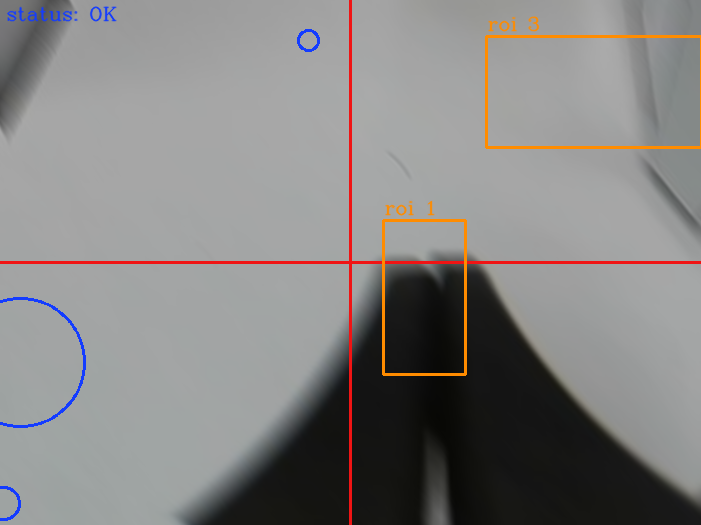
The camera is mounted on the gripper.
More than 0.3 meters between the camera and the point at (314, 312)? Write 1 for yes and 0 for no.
1

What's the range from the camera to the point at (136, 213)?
0.467 meters

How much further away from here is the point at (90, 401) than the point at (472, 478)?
0.333 meters

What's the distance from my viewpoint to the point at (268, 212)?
0.458 meters

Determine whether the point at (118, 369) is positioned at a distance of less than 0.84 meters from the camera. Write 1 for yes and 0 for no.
1

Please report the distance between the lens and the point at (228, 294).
0.432 meters

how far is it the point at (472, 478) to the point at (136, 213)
0.411 meters

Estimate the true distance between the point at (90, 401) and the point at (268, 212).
0.118 meters

